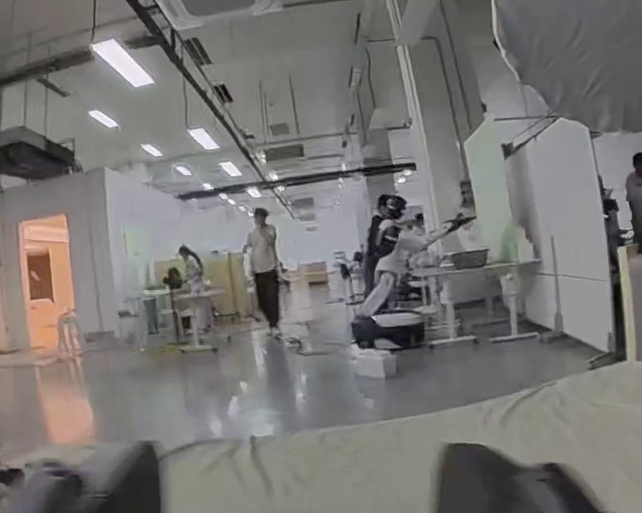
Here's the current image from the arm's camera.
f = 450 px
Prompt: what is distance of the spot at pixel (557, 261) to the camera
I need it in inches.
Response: 138.6 in

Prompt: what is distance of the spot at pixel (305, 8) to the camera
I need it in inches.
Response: 255.6 in

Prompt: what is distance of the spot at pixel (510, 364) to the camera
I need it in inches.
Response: 125.6 in

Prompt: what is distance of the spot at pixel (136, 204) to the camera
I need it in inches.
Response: 290.3 in

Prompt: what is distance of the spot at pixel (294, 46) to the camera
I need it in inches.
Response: 294.7 in

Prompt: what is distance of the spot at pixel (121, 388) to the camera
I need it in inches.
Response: 155.1 in

